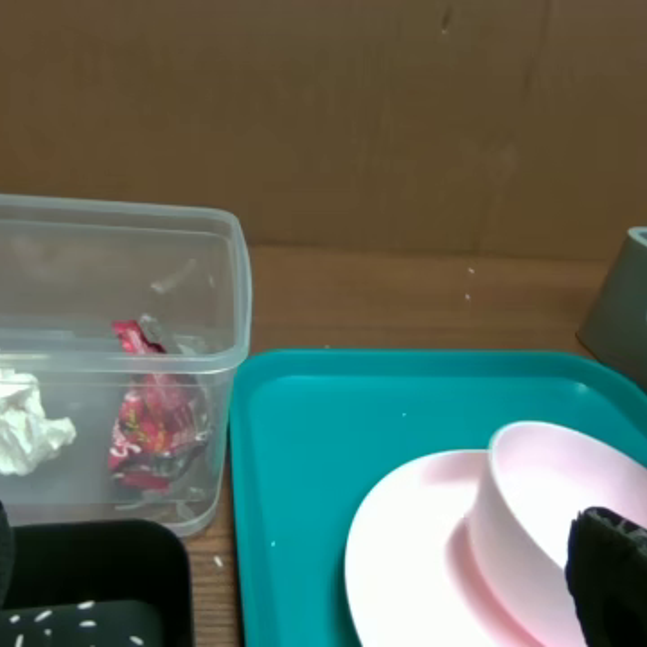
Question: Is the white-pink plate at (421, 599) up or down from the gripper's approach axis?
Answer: down

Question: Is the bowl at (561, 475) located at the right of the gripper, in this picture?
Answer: yes

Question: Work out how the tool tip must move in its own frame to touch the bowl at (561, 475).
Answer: right by 13.9 cm / down by 12.9 cm / forward by 16.5 cm

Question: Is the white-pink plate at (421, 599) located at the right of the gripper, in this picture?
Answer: yes

